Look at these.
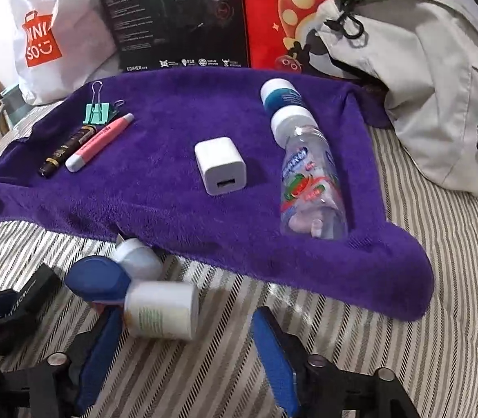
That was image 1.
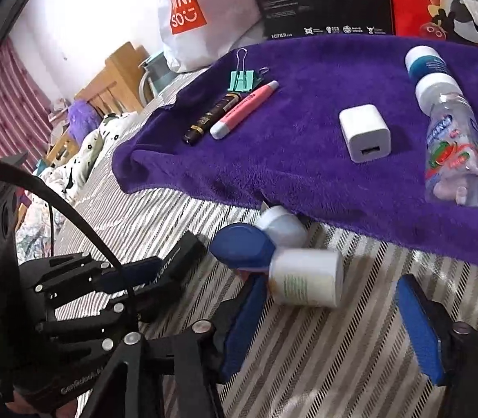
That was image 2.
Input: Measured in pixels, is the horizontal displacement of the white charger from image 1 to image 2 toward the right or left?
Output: right
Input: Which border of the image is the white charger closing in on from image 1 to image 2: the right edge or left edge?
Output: right edge
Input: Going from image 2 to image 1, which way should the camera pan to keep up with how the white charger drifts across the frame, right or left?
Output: left
